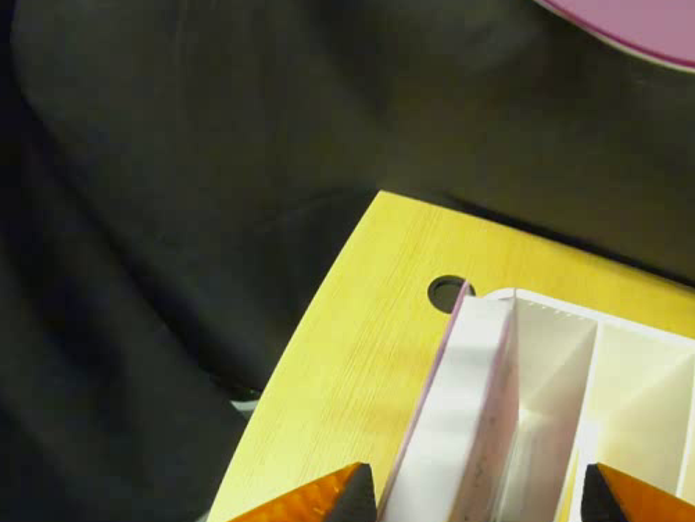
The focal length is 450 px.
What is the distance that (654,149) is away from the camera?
0.30 metres

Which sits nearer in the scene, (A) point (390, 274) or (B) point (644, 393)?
(B) point (644, 393)

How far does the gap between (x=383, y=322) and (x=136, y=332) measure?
0.36 metres

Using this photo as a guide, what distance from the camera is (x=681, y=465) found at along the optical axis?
0.20m

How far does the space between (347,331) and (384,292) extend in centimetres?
7.1

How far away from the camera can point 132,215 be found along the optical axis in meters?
0.47

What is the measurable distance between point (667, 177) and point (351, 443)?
41.2 cm

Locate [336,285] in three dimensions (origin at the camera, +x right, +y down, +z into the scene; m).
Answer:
(-0.013, 0.031, 0.515)

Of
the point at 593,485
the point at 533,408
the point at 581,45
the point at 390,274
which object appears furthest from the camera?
the point at 390,274

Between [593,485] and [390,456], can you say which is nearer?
[593,485]

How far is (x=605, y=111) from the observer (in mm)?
297

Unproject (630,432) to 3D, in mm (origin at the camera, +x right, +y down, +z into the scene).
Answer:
(240, 173, 303)

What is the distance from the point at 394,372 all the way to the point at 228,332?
0.36 metres

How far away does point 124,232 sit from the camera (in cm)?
48.3

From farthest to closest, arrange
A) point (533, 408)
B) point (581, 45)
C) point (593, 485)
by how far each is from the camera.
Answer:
1. point (533, 408)
2. point (581, 45)
3. point (593, 485)

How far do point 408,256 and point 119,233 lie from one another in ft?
1.18

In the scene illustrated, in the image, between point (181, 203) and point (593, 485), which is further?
point (181, 203)

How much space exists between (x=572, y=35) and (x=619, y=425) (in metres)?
0.39

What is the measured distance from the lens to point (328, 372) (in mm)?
445

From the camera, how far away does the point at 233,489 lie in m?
0.37

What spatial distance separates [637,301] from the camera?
48.6cm

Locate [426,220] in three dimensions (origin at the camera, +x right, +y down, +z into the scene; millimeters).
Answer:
(103, -62, 583)

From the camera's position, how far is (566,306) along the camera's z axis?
0.925 feet
